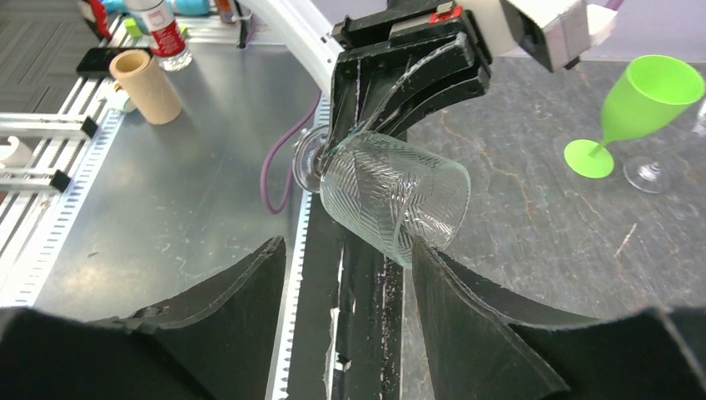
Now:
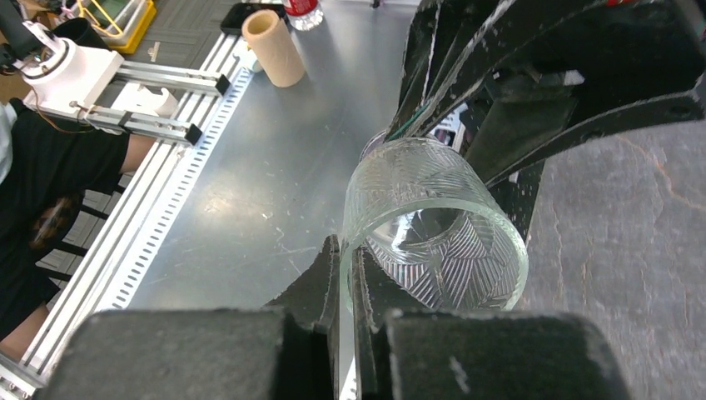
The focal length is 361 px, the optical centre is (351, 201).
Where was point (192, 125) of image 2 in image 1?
[58, 171]
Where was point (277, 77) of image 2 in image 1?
[154, 115]
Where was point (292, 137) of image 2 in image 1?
[178, 169]
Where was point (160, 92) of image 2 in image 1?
[6, 141]
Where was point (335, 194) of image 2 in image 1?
[232, 214]
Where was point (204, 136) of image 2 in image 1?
[74, 181]
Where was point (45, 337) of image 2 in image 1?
out of view
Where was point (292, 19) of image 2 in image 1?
[160, 60]
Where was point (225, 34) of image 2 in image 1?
[84, 78]
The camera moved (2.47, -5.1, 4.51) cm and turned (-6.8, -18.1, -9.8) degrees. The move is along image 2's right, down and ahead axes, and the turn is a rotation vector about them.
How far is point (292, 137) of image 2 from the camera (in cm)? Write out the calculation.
Match in image 1: (178, 169)
Lens distortion: small
With the camera's turn undone = (178, 169) rotated by (6.8, 18.1, 9.8) degrees = (312, 112)
Parallax in y = 112 − 137 = -25 px
Pixels from centre = 112 − 201 = -89 px
Depth = (focal length × move down − pixels from centre × move ahead) ÷ parallax = (361 × (-5.1) − (-89) × 4.51) ÷ (-25) = (-1841.1 − (-401.39)) ÷ (-25) = -1439.71 ÷ (-25) = 57.6 cm
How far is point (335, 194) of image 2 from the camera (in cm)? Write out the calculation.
Match in image 1: (232, 214)
Lens distortion: small
With the camera's turn undone = (232, 214) rotated by (6.8, 18.1, 9.8) degrees = (353, 161)
Parallax in y = 161 − 194 = -33 px
Pixels from centre = 161 − 201 = -40 px
Depth = (focal length × move down − pixels from centre × move ahead) ÷ parallax = (361 × (-5.1) − (-40) × 4.51) ÷ (-33) = (-1841.1 − (-180.4)) ÷ (-33) = -1660.7 ÷ (-33) = 50.3 cm
